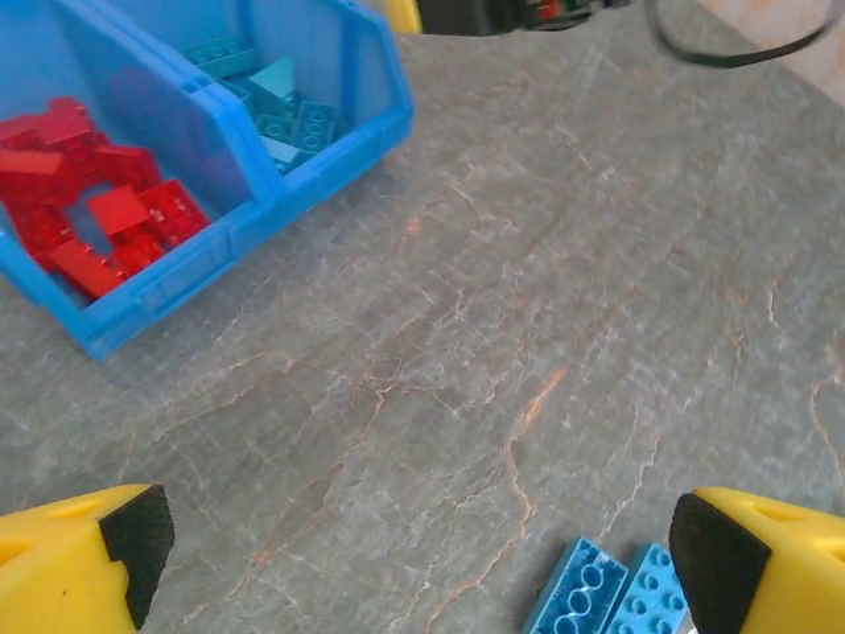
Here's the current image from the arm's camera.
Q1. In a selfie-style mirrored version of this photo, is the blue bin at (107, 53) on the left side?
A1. no

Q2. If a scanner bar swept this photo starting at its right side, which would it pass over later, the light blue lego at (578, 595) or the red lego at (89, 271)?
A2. the red lego

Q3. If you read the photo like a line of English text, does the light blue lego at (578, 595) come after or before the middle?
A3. after

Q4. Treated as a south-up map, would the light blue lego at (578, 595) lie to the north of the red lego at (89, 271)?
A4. yes

